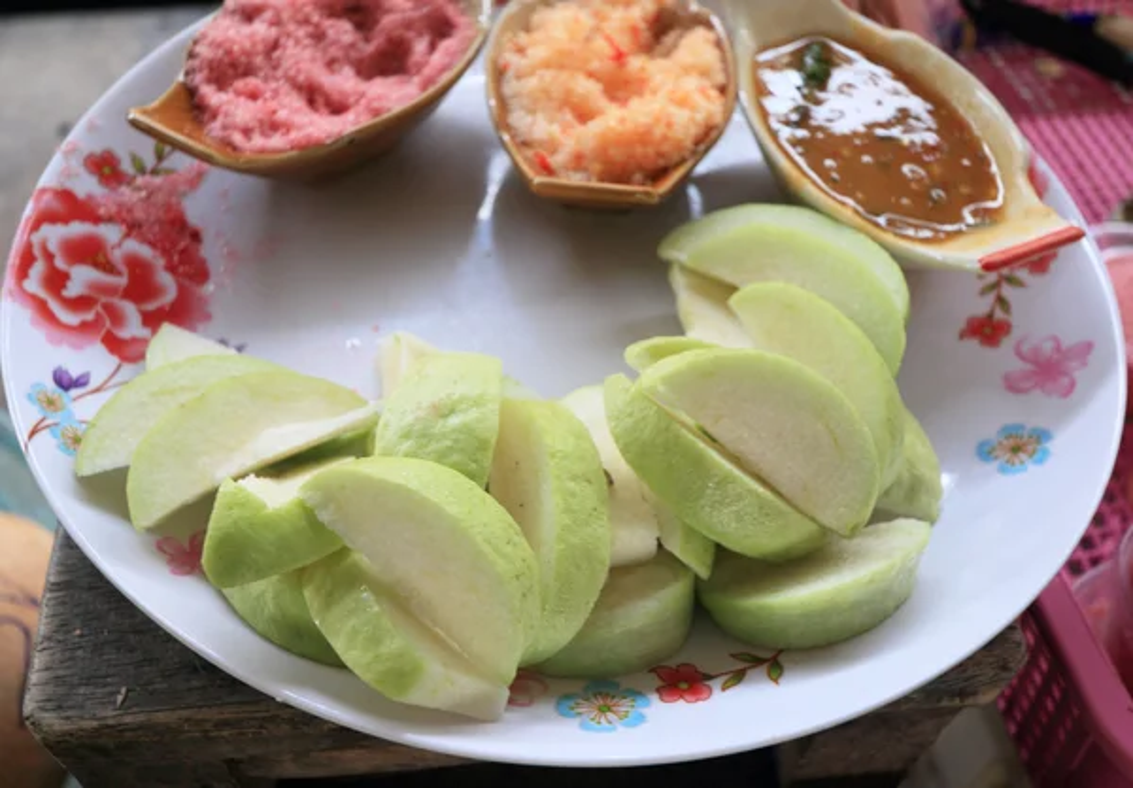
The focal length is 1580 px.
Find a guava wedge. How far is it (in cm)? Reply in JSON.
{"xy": [554, 513], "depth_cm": 43.8}
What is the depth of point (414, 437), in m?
0.448
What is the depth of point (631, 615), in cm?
45.0
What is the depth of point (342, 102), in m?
0.561
